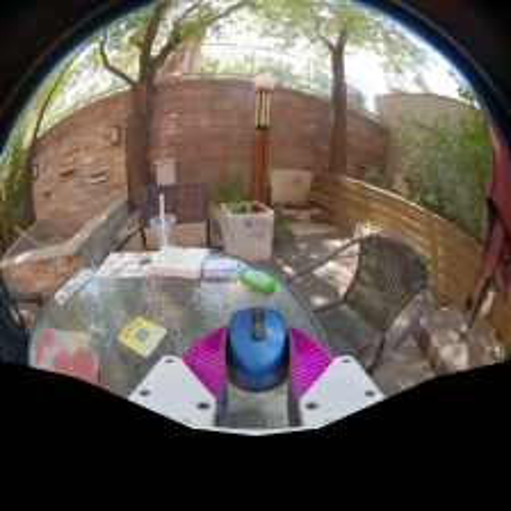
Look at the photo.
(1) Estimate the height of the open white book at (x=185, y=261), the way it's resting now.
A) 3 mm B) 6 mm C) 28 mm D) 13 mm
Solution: C)
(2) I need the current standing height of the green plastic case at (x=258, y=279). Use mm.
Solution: 18 mm.
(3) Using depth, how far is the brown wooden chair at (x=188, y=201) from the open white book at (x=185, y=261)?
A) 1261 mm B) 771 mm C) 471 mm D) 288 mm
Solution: B)
